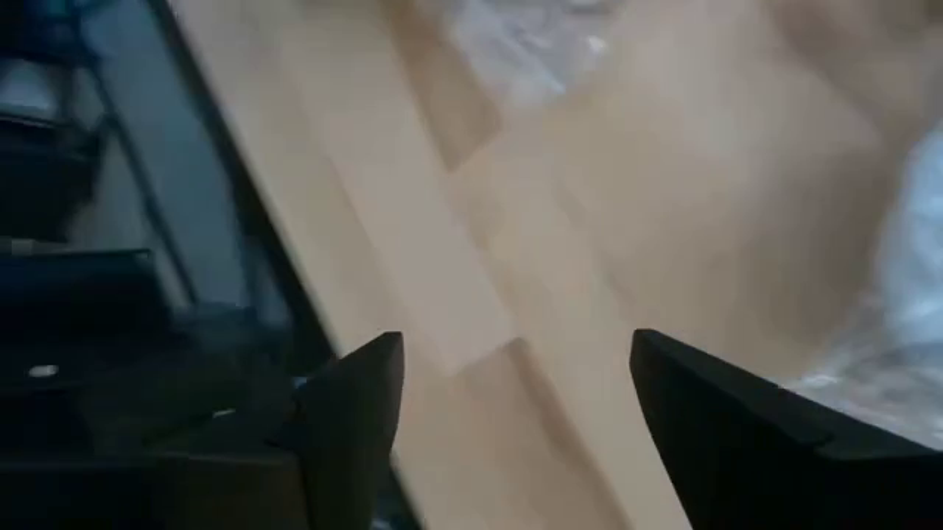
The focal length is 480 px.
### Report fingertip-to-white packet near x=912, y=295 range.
About 9.0 cm

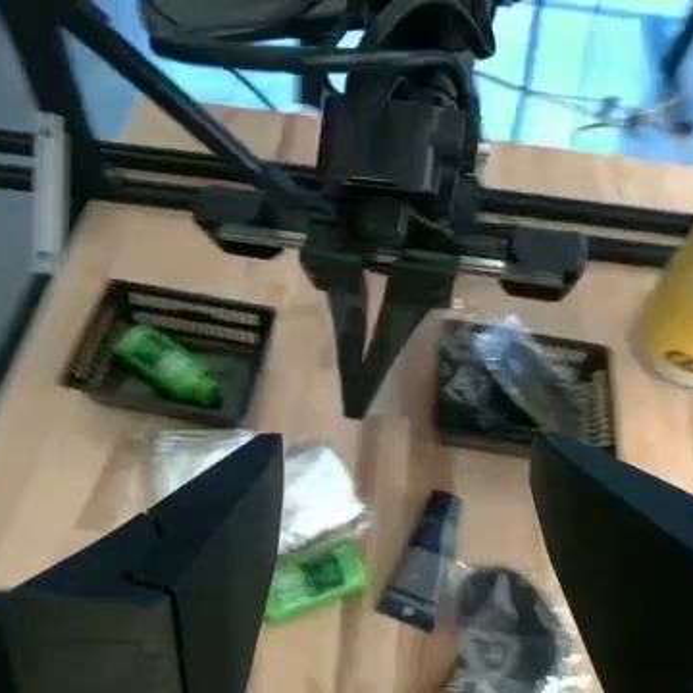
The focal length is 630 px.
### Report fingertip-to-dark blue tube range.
About 39.7 cm

